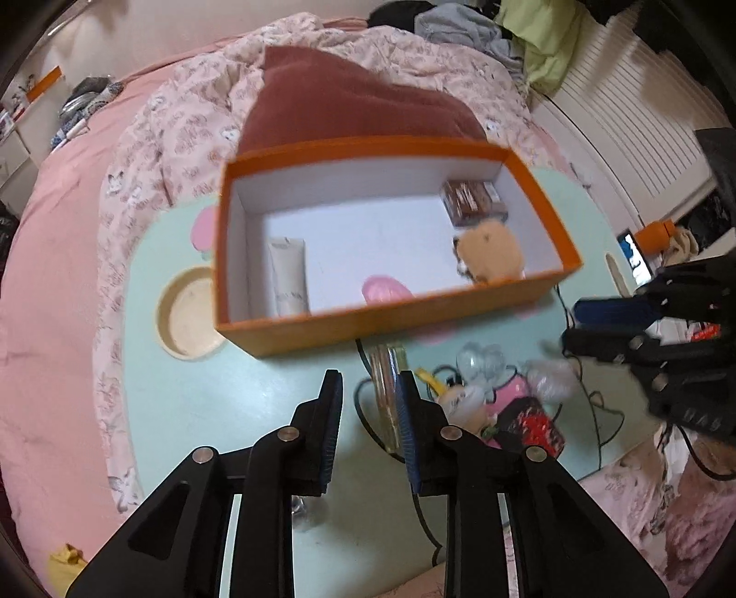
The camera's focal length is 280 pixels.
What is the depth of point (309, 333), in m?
0.156
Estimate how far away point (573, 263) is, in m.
0.172
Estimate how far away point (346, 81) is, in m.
0.246
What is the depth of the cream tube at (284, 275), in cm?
21.4
